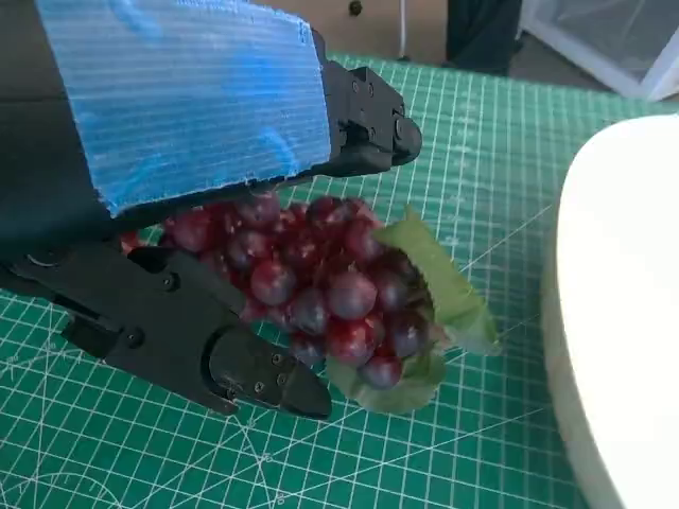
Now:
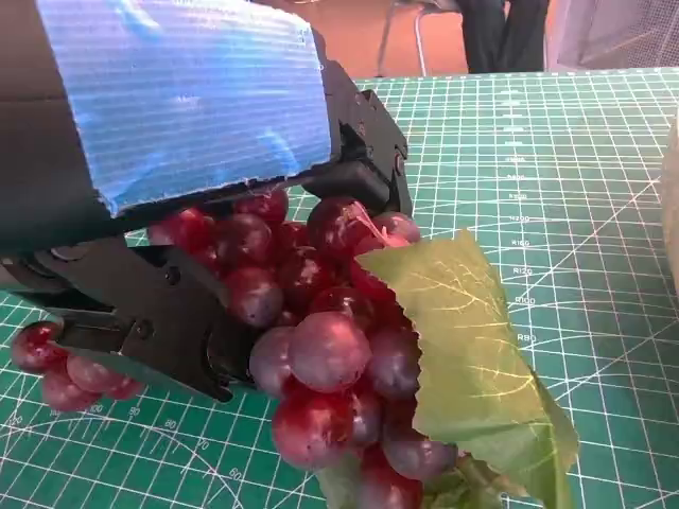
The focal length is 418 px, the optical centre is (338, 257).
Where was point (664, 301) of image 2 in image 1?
[537, 296]
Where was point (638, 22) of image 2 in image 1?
out of view
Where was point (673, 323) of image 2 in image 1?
[540, 313]
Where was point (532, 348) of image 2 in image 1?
hidden
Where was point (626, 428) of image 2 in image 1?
[493, 380]
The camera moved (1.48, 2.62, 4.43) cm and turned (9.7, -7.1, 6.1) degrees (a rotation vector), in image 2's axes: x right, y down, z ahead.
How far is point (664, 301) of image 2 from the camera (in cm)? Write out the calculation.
Same point in image 1: (537, 296)
Lens distortion: small
Corrected for the turn = (537, 296) rotated by (-9.7, 7.1, -6.1) degrees = (619, 348)
Disparity in y = 348 − 301 = 47 px
Pixels from centre = 348 − 257 = 91 px
Depth = (focal length × move down − pixels from centre × move ahead) / disparity = (418 × 2.62 − 91 × 4.43) / 47 = (1095.16 − 403.13) / 47 = 692.03 / 47 = 14.7 cm
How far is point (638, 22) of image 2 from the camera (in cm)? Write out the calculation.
Same point in image 1: out of view, so can't triangulate
Depth ≈ 147.5 cm
